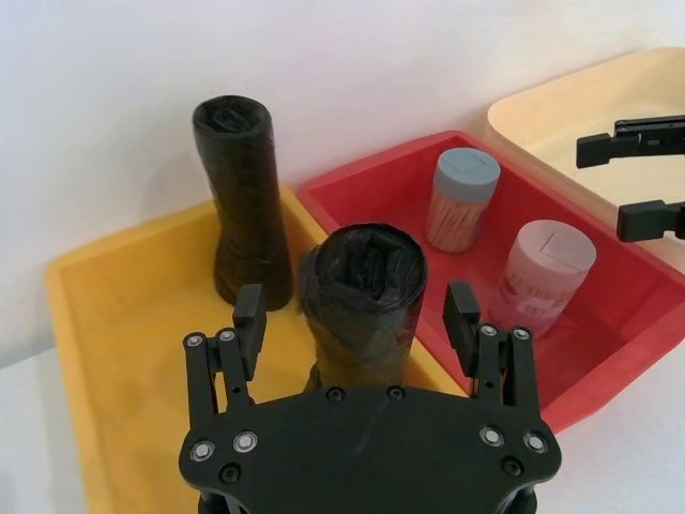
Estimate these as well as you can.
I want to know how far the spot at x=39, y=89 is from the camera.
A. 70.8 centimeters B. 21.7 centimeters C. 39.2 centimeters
B
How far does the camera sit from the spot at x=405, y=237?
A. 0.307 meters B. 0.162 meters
B
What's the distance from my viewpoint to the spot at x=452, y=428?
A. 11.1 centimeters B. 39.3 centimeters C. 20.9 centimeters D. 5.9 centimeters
A
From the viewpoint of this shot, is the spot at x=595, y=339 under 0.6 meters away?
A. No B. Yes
B
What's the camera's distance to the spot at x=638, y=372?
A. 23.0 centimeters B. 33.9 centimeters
A
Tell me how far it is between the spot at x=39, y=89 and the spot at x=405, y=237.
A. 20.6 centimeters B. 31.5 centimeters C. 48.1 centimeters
A
